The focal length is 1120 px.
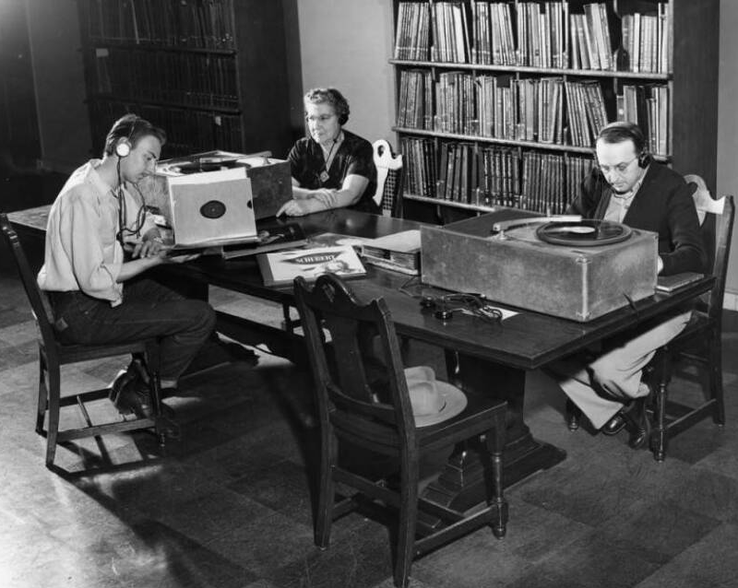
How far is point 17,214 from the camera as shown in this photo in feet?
15.0

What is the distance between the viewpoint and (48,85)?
9037mm

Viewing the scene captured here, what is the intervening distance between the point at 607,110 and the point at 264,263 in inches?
81.5

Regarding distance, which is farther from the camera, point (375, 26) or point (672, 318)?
point (375, 26)

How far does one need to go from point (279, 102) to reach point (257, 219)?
8.53 feet

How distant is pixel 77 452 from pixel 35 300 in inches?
24.2

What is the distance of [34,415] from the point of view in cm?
435

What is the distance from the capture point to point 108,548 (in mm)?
3306

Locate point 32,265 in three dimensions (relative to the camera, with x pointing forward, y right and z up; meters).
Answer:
(6.50, -1.95, 0.16)

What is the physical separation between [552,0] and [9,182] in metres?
5.48

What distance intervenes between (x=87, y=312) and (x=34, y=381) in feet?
3.59

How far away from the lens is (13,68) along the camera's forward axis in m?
8.98

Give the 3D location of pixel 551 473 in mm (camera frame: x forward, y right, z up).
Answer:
(3637, 590, -581)

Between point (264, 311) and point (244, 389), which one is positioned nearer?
point (244, 389)

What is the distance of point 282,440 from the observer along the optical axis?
13.2ft

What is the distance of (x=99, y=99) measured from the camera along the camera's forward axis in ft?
25.9

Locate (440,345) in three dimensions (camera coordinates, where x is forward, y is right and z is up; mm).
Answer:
(2998, 191, -137)

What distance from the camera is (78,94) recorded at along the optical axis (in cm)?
903

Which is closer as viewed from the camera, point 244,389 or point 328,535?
point 328,535

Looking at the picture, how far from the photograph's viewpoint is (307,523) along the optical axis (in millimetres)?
3396

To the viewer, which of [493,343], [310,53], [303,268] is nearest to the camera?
[493,343]

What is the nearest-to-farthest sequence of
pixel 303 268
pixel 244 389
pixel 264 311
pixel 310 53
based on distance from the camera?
pixel 303 268 < pixel 244 389 < pixel 264 311 < pixel 310 53

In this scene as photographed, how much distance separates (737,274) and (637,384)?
5.54ft
